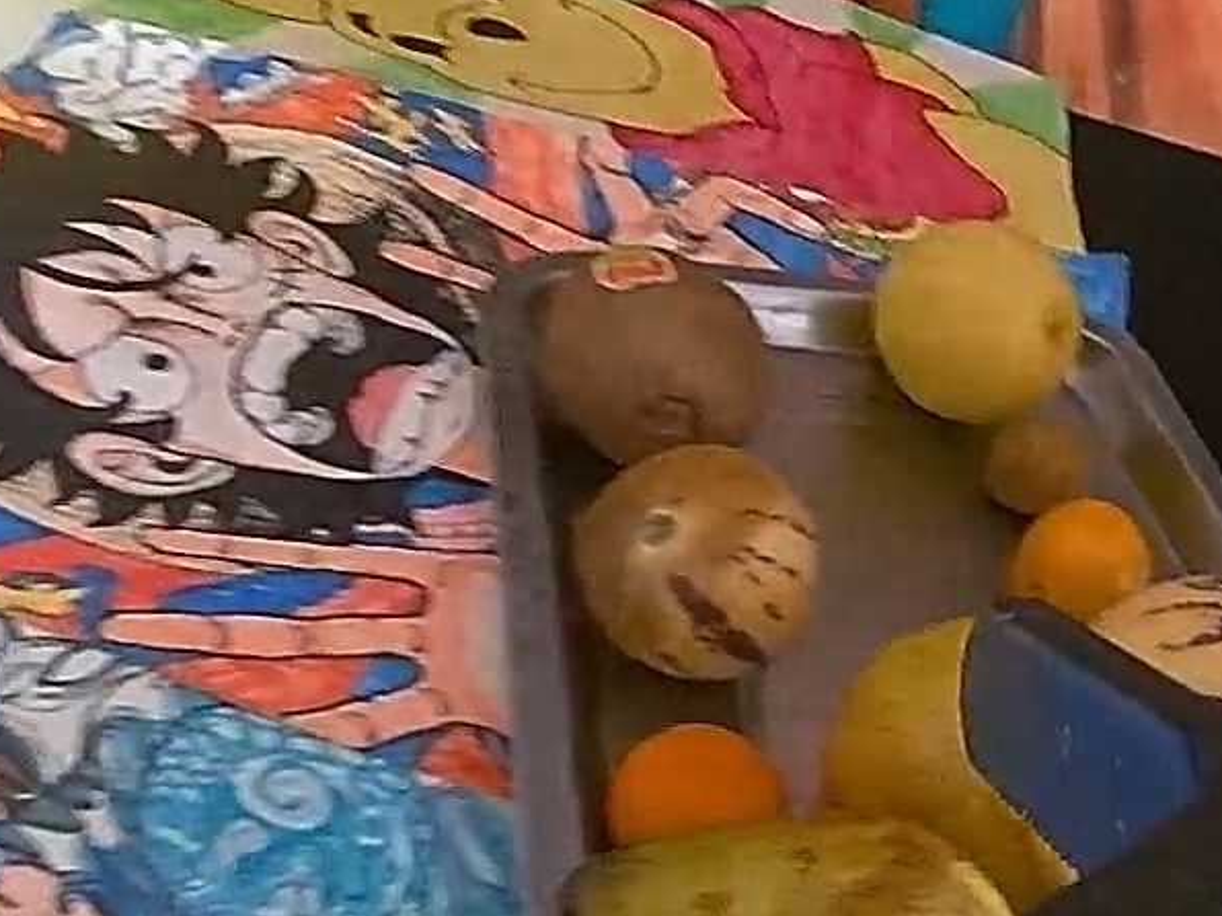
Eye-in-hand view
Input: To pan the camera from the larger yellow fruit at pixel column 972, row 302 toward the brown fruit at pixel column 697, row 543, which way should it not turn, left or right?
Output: right
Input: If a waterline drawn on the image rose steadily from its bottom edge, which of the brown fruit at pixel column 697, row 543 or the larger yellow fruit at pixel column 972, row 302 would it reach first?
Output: the brown fruit
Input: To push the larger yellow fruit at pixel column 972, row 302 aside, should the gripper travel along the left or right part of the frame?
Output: right
